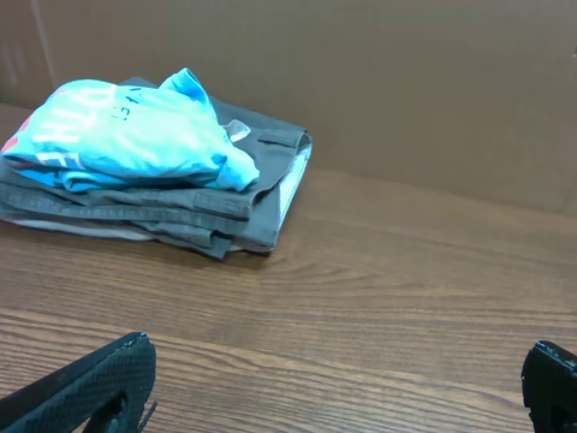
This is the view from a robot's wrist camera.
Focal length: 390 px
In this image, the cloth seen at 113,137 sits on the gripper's left.
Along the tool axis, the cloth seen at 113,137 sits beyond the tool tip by 253 millimeters.
